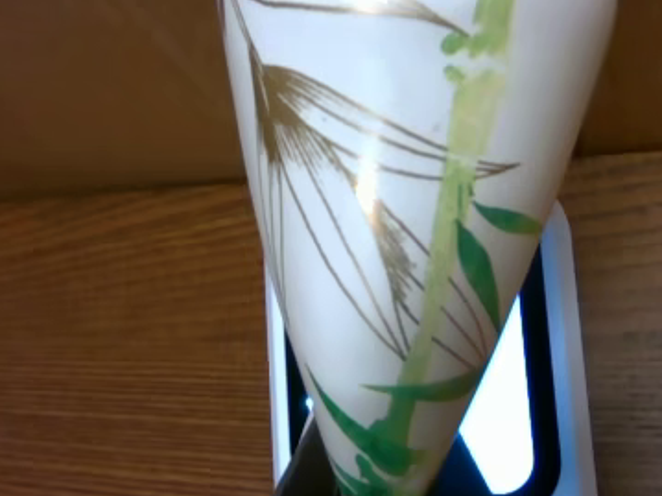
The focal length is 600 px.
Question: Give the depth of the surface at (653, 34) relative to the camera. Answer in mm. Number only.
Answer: 179

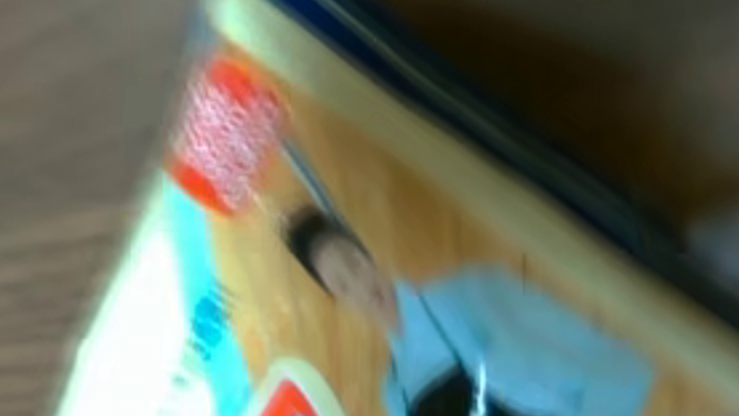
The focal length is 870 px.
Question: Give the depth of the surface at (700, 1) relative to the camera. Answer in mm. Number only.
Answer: 154

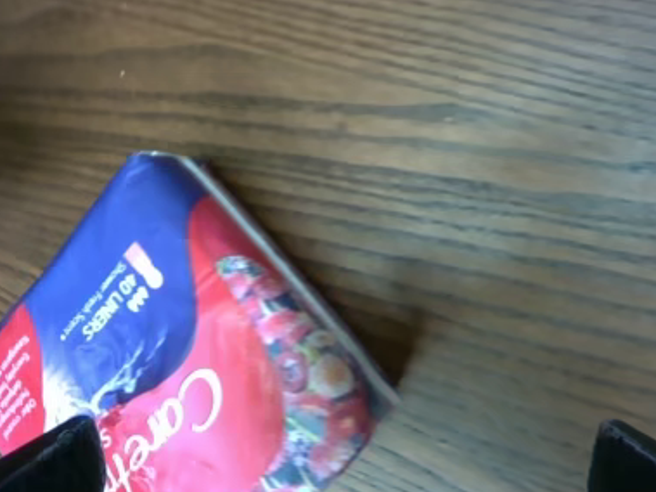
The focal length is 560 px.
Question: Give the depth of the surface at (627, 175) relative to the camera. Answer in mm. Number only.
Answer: 179

